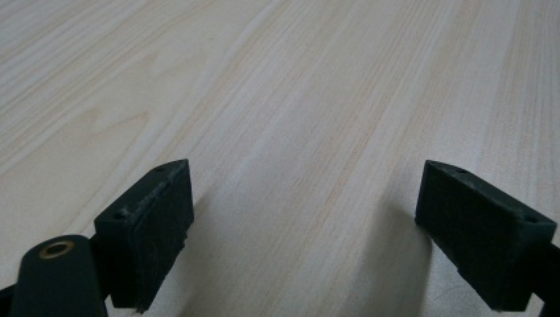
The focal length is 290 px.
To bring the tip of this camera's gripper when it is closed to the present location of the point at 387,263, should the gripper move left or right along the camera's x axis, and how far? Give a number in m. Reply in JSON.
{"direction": "right", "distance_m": 0.027}

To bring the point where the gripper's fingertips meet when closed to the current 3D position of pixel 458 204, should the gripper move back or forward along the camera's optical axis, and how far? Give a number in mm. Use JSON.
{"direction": "back", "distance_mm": 38}

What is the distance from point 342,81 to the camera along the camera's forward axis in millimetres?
136

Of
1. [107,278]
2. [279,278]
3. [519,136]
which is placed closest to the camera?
[107,278]

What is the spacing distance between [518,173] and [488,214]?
67 millimetres

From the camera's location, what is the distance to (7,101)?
0.128 m

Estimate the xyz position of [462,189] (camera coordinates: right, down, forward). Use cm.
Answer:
(4.7, 0.8, 7.4)

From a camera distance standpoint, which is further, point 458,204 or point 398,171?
point 398,171

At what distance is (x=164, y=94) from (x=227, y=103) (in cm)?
3.0

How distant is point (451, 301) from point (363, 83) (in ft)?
0.308

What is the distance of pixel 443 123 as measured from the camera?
0.125 m

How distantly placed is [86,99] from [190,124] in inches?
2.02

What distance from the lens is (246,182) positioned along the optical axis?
0.112 metres

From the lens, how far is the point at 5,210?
10.5cm

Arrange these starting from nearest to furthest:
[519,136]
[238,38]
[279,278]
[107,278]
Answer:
[107,278]
[279,278]
[519,136]
[238,38]

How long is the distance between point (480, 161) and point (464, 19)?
0.091m

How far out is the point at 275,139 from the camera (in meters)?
0.121

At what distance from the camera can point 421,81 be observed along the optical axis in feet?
0.446

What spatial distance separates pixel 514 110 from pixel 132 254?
159 millimetres

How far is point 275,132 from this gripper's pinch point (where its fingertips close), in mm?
23

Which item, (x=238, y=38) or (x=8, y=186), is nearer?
(x=8, y=186)

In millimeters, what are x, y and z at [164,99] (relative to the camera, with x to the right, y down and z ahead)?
(-52, -27, 129)

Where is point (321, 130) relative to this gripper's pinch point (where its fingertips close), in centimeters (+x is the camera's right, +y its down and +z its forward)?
(0.8, -2.0, 0.9)

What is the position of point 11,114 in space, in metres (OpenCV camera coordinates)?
(-0.118, -0.020, 0.125)

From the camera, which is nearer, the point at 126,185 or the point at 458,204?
the point at 458,204

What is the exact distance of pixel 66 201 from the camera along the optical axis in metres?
0.107

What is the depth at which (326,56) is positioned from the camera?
0.470 ft
